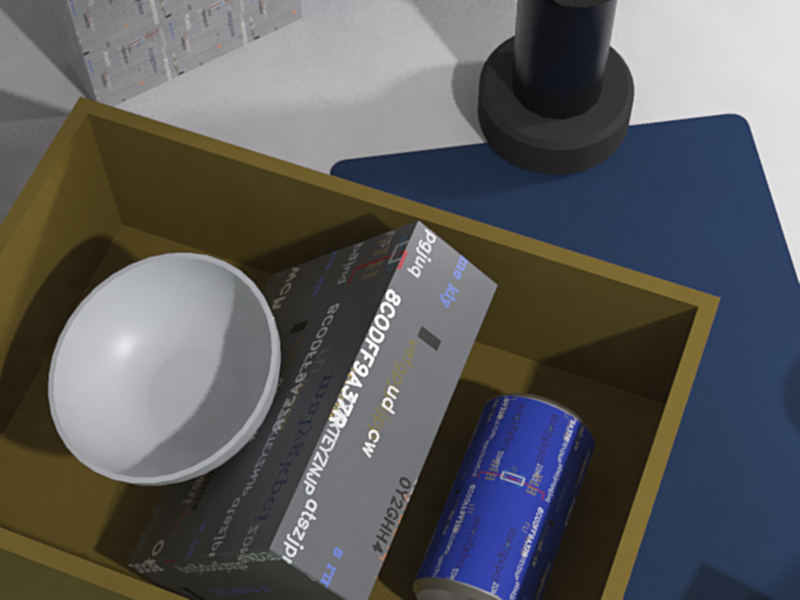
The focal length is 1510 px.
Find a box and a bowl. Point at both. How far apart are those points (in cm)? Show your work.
Box: at (328, 428), depth ≈ 72.8 cm
Bowl: at (165, 370), depth ≈ 82.8 cm
Gap across the image ≈ 9.7 cm
Depth gap = 82.8 - 72.8 = 10.0 cm
Straight-line distance = sqrt(gap across the image^2 + depth gap^2) = sqrt(9.7^2 + 10.0^2) = 13.9 cm
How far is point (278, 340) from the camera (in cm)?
77.6
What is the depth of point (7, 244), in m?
0.821
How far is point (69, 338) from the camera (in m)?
0.809
